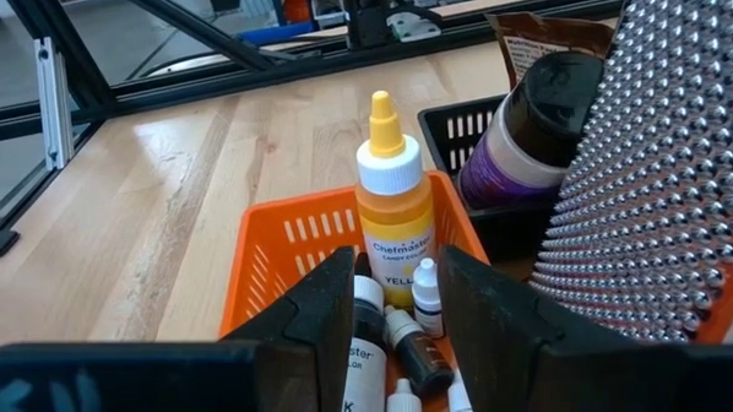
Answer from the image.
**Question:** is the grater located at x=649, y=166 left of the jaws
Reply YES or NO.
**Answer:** NO

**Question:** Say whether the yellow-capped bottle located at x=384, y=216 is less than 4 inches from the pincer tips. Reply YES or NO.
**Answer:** YES

